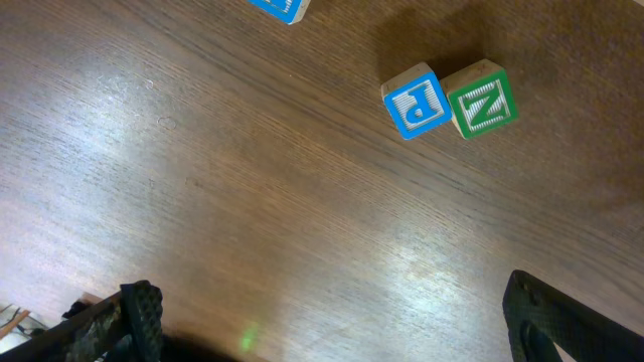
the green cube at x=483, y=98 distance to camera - 17 cm
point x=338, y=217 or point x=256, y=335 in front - point x=338, y=217
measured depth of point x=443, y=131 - 22 cm
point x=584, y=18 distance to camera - 18 cm
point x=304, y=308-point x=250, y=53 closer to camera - point x=250, y=53
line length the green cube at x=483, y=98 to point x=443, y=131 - 4 cm
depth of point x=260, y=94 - 22 cm
